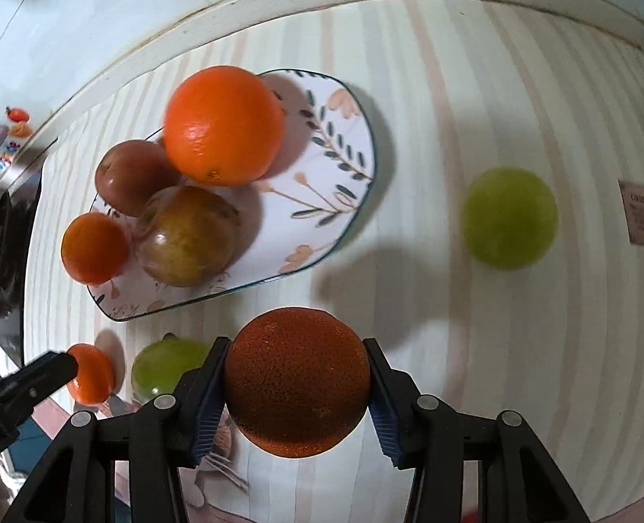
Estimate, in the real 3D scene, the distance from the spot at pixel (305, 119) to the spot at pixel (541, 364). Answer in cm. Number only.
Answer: 22.3
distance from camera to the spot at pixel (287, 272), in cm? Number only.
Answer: 16.0
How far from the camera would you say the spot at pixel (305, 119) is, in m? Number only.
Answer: 0.193
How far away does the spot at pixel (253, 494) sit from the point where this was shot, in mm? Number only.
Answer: 169
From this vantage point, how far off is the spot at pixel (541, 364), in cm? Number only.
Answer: 13.6
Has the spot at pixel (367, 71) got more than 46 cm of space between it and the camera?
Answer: no
